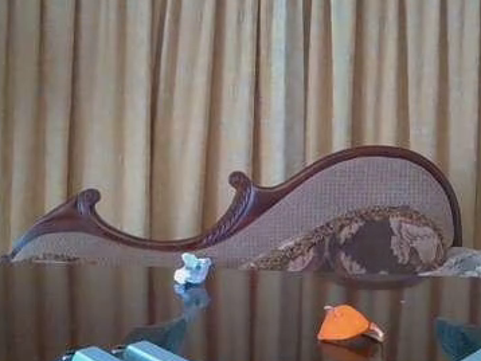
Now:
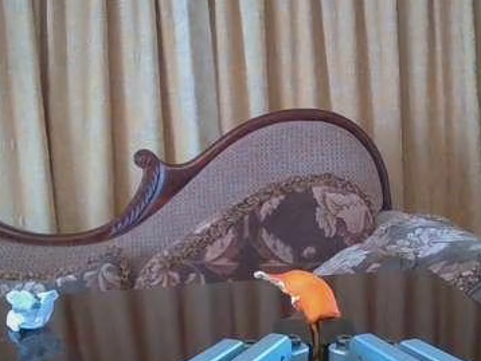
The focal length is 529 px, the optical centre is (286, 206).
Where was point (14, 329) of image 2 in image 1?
[181, 283]
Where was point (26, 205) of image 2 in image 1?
[126, 214]
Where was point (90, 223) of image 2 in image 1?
[179, 234]
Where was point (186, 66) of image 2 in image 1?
[279, 101]
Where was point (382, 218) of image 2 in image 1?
[452, 252]
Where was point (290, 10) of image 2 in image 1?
[378, 55]
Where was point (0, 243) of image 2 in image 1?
[108, 243]
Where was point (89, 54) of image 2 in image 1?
[194, 85]
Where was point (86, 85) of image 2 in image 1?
[189, 111]
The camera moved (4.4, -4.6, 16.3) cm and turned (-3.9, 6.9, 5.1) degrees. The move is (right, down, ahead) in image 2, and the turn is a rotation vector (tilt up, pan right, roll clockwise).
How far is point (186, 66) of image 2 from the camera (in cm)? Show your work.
Match in image 1: (279, 101)
Lens distortion: small
Corrected for the turn = (279, 101) rotated by (3.9, -6.9, -5.1) degrees = (203, 66)
Shift in x = 203 - 186 = 17 px
Pixels from centre = 203 - 286 = -83 px
Depth = (focal length * move right - pixels from centre * move ahead) / shift = (529 * 4.4 - (-83) * 16.3) / 17 = (2327.6 - (-1352.9)) / 17 = 3680.5 / 17 = 216.5 cm
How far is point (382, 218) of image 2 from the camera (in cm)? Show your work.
Match in image 1: (452, 252)
Lens distortion: small
Corrected for the turn = (452, 252) rotated by (3.9, -6.9, -5.1) degrees = (386, 203)
Shift in y = 203 - 218 = -15 px
Pixels from centre = 203 - 206 = -3 px
Depth = (focal length * move down - pixels from centre * move ahead) / shift = (529 * (-4.6) - (-3) * 16.3) / (-15) = (-2433.4 - (-48.9)) / (-15) = -2384.5 / (-15) = 159.0 cm
